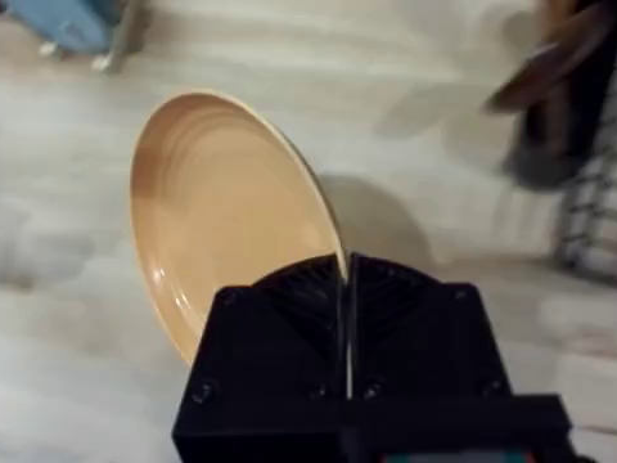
1. Need depth of the spot at (64, 421) from the camera.
[A] 18.8 in
[B] 7.8 in
[C] 5.0 in
[D] 12.1 in
A
2. the spot at (523, 309) further than 30 in from cam
[A] No
[B] Yes
A
3. Who's farther from the camera here, the spot at (504, 309) or the spot at (265, 55)?
[A] the spot at (265, 55)
[B] the spot at (504, 309)
A
4. Of the two, the spot at (99, 144) and the spot at (449, 95), which one is farther back?
[A] the spot at (449, 95)
[B] the spot at (99, 144)
B
5. Could you estimate how far the spot at (158, 255) is from the camera?
[A] 21.5 in
[B] 10.1 in
B
6. In three-dimensional space, how far apart are the spot at (265, 55) and the spot at (504, 309)?
[A] 69.8 in
[B] 40.5 in
[C] 23.5 in
[D] 13.6 in
D
